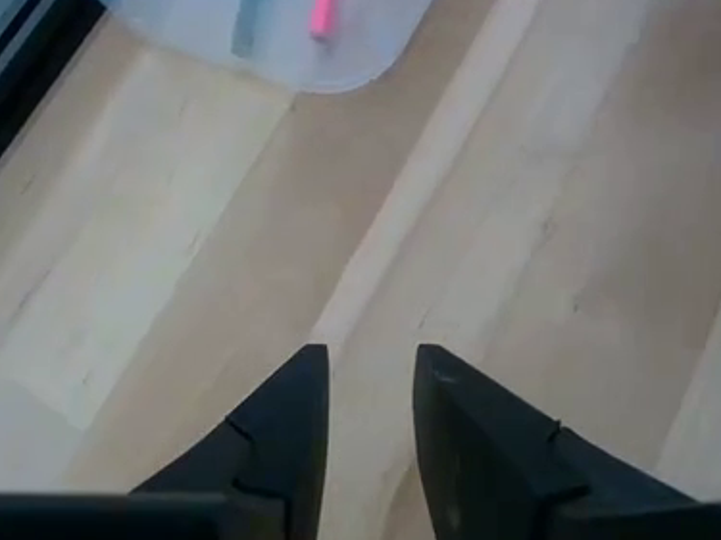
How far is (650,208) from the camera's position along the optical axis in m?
0.181

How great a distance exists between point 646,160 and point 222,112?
0.459ft

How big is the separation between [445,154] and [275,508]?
15.8 cm

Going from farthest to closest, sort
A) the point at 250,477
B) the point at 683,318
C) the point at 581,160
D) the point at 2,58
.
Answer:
the point at 2,58, the point at 581,160, the point at 683,318, the point at 250,477

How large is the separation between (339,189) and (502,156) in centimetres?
5.2

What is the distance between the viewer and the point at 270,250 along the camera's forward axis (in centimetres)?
19.9

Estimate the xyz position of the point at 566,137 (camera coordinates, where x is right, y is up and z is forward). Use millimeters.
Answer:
(62, 40, 194)

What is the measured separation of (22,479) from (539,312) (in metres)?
0.164

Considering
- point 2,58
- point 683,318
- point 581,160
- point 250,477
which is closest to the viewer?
point 250,477

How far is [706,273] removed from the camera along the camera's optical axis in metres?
0.172

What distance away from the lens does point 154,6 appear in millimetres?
246

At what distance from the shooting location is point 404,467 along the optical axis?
0.168 meters

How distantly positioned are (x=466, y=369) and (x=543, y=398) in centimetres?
8.6

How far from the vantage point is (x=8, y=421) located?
0.637 ft

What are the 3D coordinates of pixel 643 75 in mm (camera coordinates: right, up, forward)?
(86, 60, 196)

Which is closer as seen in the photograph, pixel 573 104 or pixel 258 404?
pixel 258 404

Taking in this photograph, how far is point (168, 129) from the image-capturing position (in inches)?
8.79

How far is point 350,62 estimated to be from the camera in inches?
8.58

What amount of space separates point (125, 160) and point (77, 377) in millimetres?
80

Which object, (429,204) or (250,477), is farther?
(429,204)

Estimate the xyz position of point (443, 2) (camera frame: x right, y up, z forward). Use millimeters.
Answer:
(29, 94, 220)

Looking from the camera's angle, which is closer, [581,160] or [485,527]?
[485,527]

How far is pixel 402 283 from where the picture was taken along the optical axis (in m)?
0.187
